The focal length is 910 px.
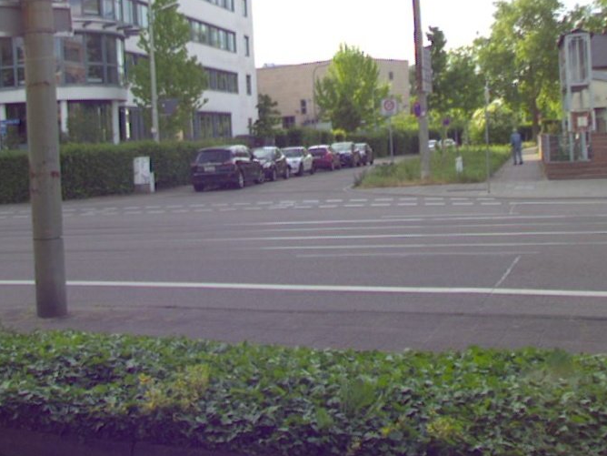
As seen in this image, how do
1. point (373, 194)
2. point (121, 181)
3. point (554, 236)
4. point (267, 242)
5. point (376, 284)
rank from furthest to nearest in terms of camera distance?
point (121, 181), point (373, 194), point (267, 242), point (554, 236), point (376, 284)

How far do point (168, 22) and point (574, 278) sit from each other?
1294 inches

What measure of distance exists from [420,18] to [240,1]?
42835mm

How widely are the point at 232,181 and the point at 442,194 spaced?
8941 millimetres

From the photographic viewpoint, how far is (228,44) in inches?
2680

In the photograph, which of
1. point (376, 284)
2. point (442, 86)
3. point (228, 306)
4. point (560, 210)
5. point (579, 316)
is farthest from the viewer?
point (442, 86)

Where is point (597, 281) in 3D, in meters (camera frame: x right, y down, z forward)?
(3.35, 0.58, 10.80)

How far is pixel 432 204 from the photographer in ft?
79.7

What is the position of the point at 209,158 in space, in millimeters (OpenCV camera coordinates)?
(-3505, -2496, 33338)

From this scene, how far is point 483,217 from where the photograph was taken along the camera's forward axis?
19.4 meters

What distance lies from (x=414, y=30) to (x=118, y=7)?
18474mm

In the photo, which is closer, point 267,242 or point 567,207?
point 267,242

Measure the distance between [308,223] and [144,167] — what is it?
15.5 meters

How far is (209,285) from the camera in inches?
463

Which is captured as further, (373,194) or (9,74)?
(9,74)

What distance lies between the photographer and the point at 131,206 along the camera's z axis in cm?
2999

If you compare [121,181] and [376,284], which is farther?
[121,181]

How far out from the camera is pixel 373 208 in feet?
76.5

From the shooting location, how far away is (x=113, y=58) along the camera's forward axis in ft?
139

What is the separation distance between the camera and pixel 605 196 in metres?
25.1

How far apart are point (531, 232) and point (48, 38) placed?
9.60m

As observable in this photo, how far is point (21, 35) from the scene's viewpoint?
9.05 meters

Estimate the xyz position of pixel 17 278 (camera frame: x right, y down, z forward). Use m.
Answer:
(-4.27, 0.72, 13.32)
